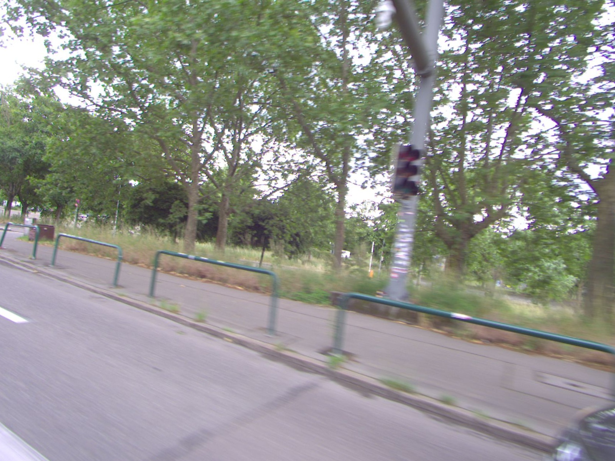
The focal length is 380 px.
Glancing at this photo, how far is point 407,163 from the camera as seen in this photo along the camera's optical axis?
7194 millimetres

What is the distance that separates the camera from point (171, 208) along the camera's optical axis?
23986 millimetres

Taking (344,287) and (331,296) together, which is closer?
(331,296)

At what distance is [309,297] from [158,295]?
135 inches

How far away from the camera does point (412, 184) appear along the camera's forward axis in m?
8.47

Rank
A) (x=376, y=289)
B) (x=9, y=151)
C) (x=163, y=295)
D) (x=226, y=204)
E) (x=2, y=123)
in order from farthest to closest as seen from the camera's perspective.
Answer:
1. (x=2, y=123)
2. (x=9, y=151)
3. (x=226, y=204)
4. (x=376, y=289)
5. (x=163, y=295)

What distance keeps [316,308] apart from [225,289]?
254 cm

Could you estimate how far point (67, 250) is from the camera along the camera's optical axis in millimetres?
13912

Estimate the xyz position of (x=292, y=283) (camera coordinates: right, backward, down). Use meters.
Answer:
(-0.37, -9.43, 1.29)

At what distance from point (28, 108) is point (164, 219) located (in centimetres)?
2298

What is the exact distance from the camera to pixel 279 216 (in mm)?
24283

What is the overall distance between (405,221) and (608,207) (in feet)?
16.9

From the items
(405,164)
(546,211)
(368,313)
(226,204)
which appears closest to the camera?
(405,164)

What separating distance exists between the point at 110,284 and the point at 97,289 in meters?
0.54

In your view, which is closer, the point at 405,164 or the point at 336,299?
the point at 405,164

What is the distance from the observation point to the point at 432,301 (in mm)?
8716

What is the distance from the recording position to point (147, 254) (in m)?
12.5

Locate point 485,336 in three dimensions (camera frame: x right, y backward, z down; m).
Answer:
(3.29, -7.20, 1.90)

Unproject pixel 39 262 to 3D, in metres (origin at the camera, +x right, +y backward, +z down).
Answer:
(-7.23, -9.80, 0.85)

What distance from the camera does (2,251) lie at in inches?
447

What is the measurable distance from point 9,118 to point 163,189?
27.5 metres

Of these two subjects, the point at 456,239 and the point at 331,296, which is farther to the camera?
the point at 456,239

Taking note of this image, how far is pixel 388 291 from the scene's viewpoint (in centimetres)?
857
